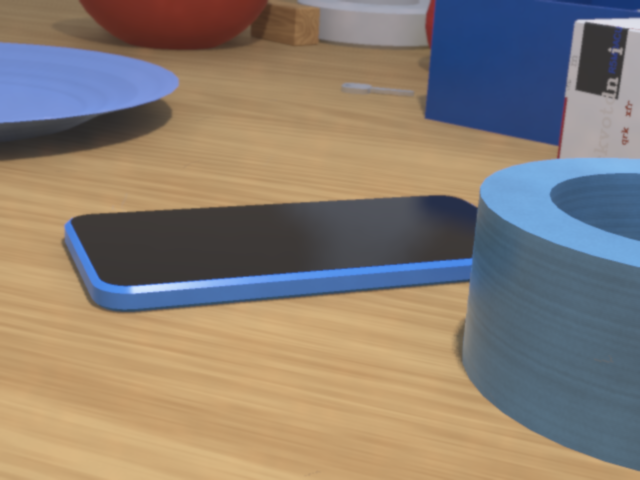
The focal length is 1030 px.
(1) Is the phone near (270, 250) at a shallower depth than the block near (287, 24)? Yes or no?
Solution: Yes.
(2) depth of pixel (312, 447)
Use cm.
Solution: 23.7 cm.
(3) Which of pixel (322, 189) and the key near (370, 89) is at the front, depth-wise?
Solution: Pixel (322, 189).
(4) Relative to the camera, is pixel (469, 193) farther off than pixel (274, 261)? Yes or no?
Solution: Yes.
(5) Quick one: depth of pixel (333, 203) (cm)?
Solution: 39.8 cm.
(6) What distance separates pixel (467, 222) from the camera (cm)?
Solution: 38.4 cm.
